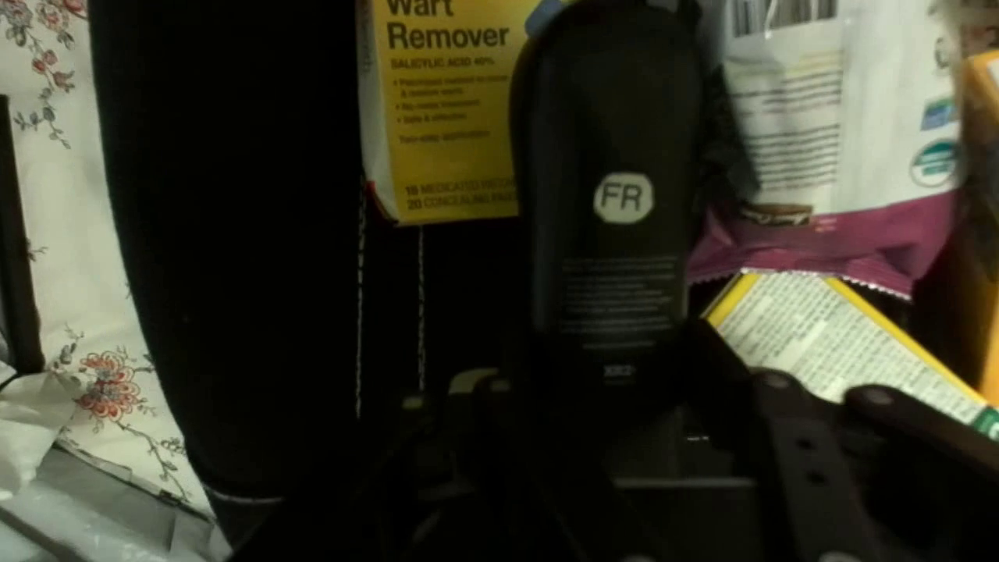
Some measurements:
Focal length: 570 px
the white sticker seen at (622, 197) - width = 0.014 meters
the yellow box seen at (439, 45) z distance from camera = 0.170 meters
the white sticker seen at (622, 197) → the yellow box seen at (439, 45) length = 0.078 meters
